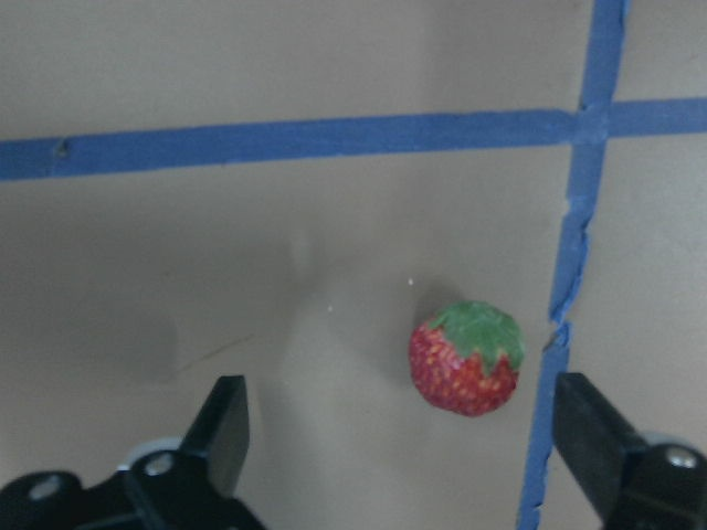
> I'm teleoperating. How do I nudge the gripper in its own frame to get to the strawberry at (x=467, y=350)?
0.019 m to the right, 0.015 m up, 0.005 m back
